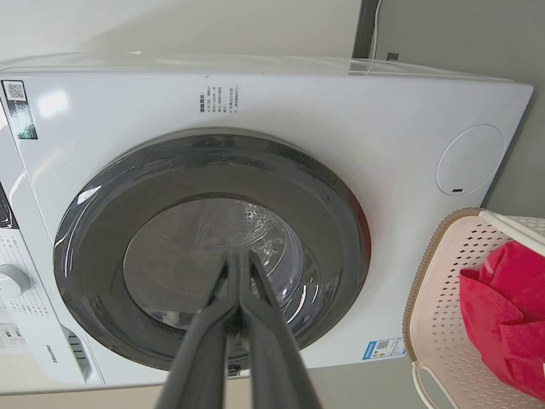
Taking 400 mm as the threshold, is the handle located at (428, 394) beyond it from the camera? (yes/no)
Yes.
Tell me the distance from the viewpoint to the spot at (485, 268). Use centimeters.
49.5 cm.
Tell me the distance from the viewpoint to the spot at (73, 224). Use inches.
14.5 in.
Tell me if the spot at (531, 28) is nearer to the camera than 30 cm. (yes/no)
No.
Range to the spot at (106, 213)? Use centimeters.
37.2 cm.
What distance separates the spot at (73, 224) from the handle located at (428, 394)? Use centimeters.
59.2 cm.
